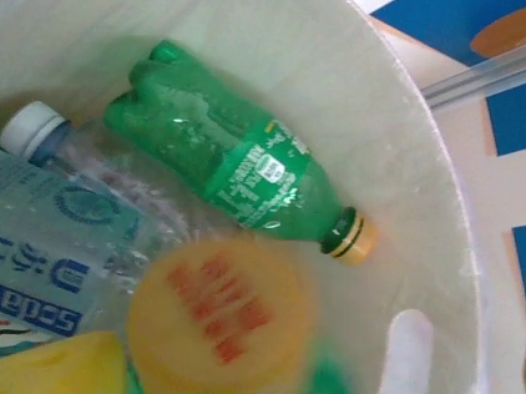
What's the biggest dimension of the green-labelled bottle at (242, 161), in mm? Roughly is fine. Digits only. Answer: 157
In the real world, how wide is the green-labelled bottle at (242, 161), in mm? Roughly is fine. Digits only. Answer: 55
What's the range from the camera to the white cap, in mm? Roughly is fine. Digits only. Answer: 238
